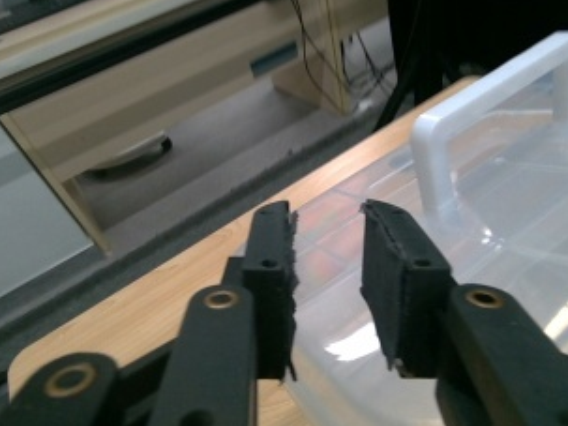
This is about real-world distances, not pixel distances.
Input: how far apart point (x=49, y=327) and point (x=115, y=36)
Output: 36.5 inches
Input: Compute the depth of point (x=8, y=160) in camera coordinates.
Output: 46.6 inches
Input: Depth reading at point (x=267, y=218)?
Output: 4.0 inches
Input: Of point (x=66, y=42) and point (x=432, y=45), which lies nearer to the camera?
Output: point (x=66, y=42)
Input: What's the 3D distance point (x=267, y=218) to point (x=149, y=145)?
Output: 75.6 inches
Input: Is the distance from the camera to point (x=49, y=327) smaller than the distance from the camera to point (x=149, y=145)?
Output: yes
